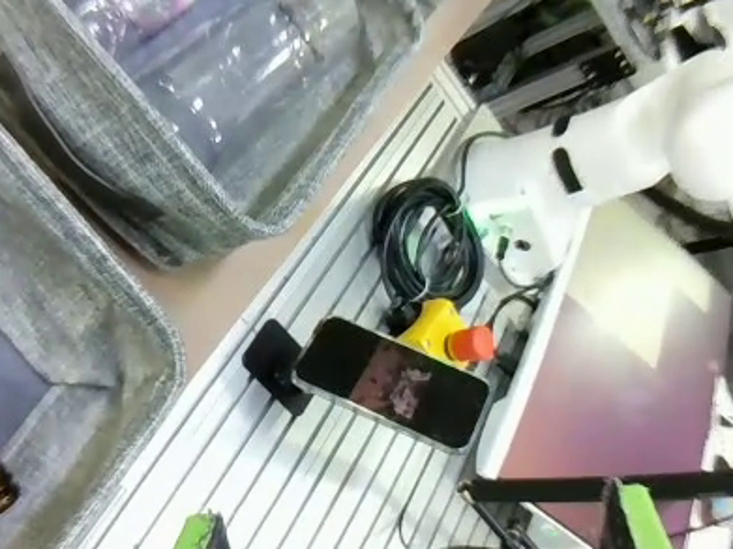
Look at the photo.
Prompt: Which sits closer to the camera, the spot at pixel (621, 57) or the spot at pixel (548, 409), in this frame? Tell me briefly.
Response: the spot at pixel (548, 409)

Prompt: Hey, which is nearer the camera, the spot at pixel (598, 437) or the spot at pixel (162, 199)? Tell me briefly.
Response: The spot at pixel (162, 199) sits closer.

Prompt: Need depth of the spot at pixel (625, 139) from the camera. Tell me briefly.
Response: Looks like 73.1 cm.

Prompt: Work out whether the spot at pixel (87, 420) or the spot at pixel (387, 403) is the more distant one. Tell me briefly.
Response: It would be the spot at pixel (387, 403).

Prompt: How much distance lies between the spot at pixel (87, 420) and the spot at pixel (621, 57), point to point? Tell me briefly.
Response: That's roughly 179.7 cm.

